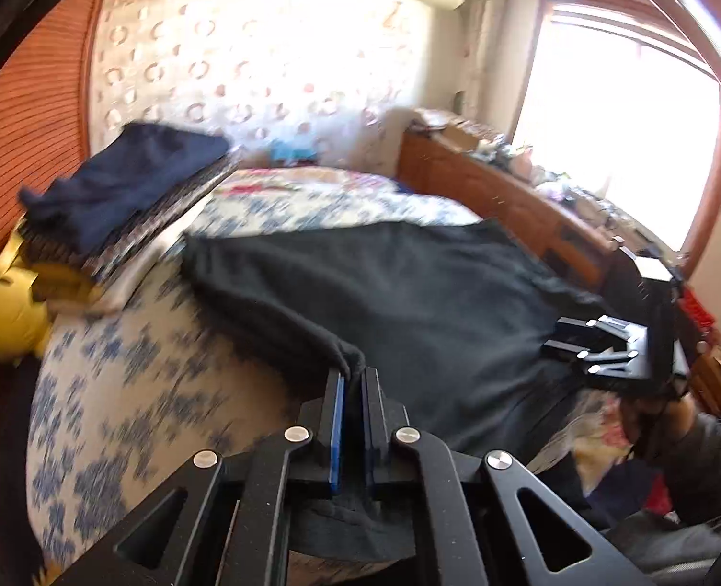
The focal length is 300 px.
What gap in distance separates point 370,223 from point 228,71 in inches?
73.90

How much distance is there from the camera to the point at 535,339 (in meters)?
0.27

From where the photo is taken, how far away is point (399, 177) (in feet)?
7.59

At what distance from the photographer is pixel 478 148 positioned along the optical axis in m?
1.63

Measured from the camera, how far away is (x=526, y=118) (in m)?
1.57

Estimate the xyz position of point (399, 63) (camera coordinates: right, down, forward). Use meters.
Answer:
(0.305, -1.754, 1.727)

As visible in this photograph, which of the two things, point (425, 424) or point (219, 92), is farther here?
point (219, 92)

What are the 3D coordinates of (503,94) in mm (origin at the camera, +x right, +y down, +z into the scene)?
(1067, -1483, 1620)

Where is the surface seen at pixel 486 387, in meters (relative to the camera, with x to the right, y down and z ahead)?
(0.102, 0.076, 0.213)

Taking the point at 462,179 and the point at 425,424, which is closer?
the point at 425,424

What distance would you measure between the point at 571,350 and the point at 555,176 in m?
1.71

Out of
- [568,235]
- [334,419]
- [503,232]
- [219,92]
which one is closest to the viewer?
[334,419]

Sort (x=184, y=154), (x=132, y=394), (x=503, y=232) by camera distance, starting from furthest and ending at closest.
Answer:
1. (x=503, y=232)
2. (x=184, y=154)
3. (x=132, y=394)

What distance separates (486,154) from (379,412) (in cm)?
203.6

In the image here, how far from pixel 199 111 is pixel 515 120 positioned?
2180mm

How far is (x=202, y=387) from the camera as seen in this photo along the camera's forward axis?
0.18 meters

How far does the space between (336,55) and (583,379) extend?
2245 millimetres

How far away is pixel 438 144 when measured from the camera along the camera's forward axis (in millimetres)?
1836

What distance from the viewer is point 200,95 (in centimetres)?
139.6

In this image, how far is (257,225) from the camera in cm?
35.7

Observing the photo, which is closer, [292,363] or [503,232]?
[292,363]

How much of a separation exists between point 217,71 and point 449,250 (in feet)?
6.53

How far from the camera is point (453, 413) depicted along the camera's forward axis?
0.19 meters
